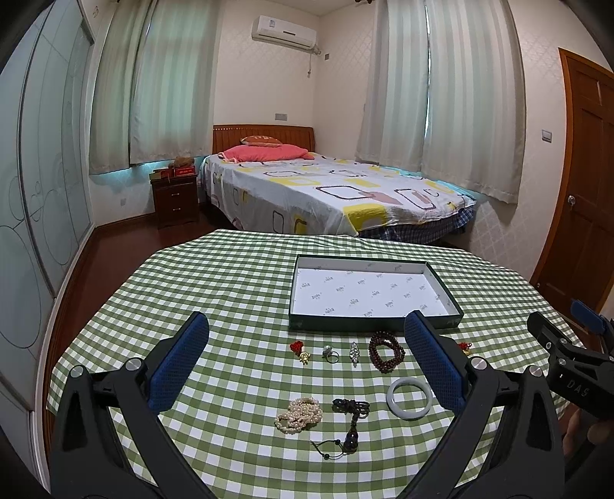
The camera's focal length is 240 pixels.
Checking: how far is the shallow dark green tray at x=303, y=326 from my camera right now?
37.4 cm
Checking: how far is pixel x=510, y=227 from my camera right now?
131.7 cm
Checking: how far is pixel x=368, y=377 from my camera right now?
29.6 cm
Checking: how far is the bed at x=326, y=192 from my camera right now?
98.1 cm
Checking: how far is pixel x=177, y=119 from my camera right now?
185.7 cm
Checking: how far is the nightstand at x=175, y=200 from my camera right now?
194.8 cm
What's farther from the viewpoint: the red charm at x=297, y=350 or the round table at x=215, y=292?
The round table
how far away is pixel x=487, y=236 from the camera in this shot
150.4 cm
